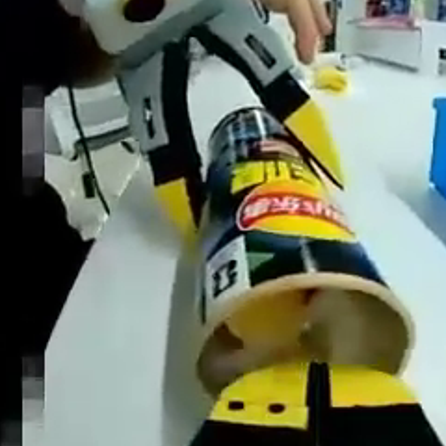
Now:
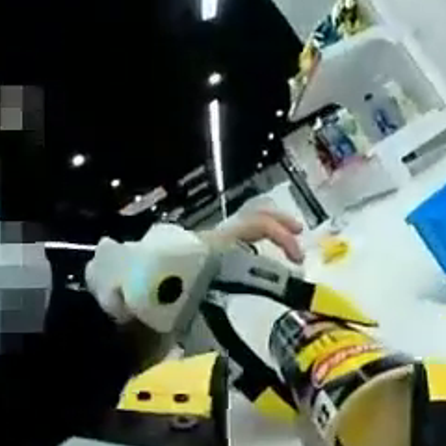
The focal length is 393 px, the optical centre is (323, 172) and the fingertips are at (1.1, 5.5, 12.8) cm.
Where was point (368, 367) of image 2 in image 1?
[318, 247]
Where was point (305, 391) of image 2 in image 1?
[222, 219]
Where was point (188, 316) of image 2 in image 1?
[146, 50]
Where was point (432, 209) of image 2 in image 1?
out of view
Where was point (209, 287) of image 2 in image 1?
[190, 29]
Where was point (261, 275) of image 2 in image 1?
[255, 50]
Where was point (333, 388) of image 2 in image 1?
[258, 247]
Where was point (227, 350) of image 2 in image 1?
[164, 109]
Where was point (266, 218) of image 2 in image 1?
out of view
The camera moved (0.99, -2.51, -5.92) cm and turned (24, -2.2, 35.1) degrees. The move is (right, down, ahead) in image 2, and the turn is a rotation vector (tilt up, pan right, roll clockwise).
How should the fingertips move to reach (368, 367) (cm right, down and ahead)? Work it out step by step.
Match in image 1: (318, 247)
Lens distortion: large, but it has little effect on this depth
Without the rotation = (318, 247) rotated by (-24, 2.2, -35.1) degrees = (441, 414)
Shift in x = 441 - 368 = 73 px
Pixels from centre = 441 - 323 = 118 px
Depth = (focal length * move right - pixels from centre * move ahead) / shift = (393 * 0.99 - 118 * (-5.92)) / 73 = (389.07 - (-698.56)) / 73 = 1087.63 / 73 = 14.9 cm
Right of the camera ≈ 1.9 cm
Down from the camera ≈ 8.2 cm
From the fingertips = (right, down, depth) - fingertips = (1.9, 8.2, 14.9) - (1.1, 5.5, 12.8) = (0.8, 2.7, 2.1) cm
Is that point where the fingertips would close? no
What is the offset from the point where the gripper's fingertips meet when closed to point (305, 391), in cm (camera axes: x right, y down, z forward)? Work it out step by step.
Match in image 1: (222, 219)
Lens distortion: too large to triangulate
Depth by eye ≈ 17.6 cm
Right of the camera ≈ -0.9 cm
Down from the camera ≈ 11.1 cm
From the fingertips = (right, down, depth) - fingertips = (-0.9, 11.1, 17.6) - (1.1, 5.5, 12.8) = (-2.0, 5.6, 4.8) cm
Is that point where the fingertips would close? no
